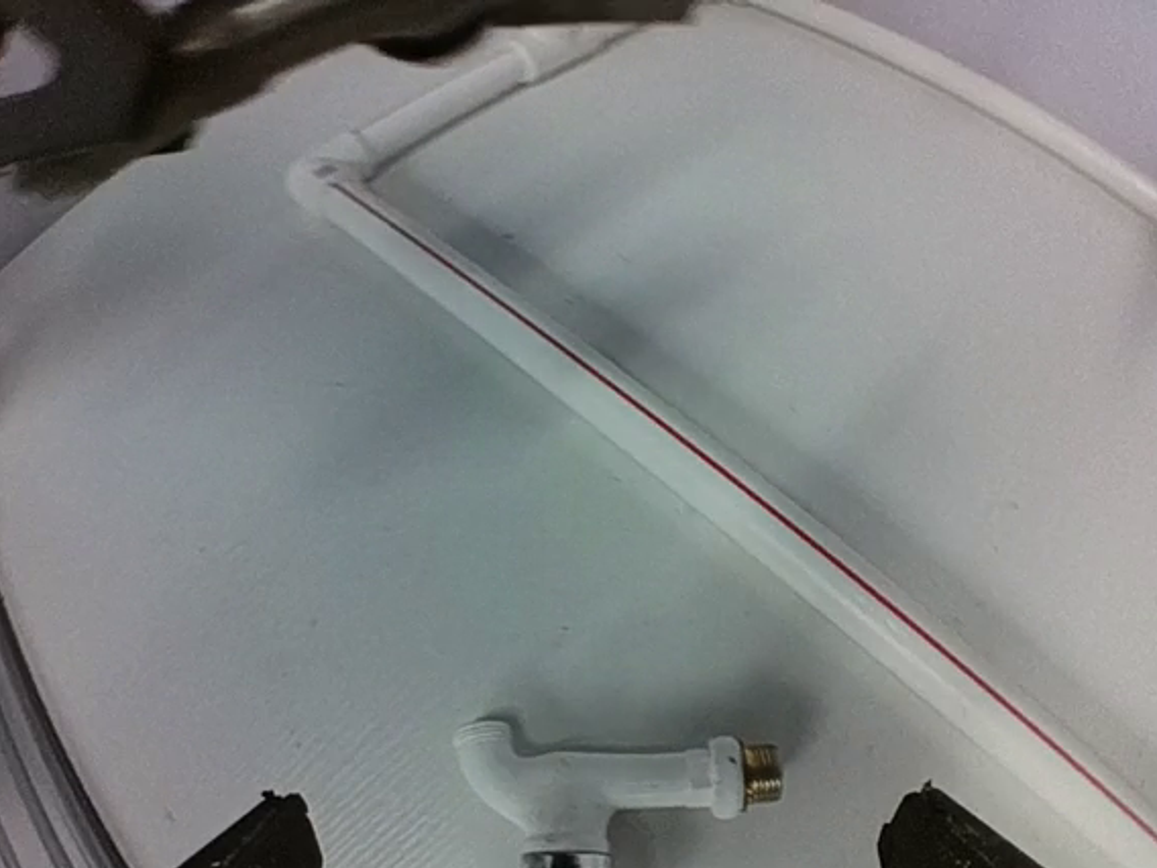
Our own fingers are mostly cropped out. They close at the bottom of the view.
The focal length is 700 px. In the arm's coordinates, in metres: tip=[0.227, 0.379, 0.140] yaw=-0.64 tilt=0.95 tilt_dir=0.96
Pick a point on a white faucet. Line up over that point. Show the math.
White faucet: pixel (593, 787)
Where the gripper would land: (624, 837)
Gap right in the image ≈ -0.009 m
Gap up in the image ≈ 0.017 m
Image right, in the arm's axes = (cos(yaw), sin(yaw)) = (cos(-0.64), sin(-0.64)) = (0.802, -0.597)
Image up, in the arm's axes = (-sin(yaw), cos(yaw)) = (0.597, 0.802)
Move = gap right × image right + gap up × image up = -0.009 × (0.802, -0.597) + 0.017 × (0.597, 0.802) = (0.003, 0.019) m
Goal = tip + move = (0.227, 0.379) + (0.003, 0.019) = (0.230, 0.398) m
Length of the move = √(0.003² + 0.019²) = 0.019 m
Lined up to begin with (within 0.02 m)? 0.019 < 0.02, so yes
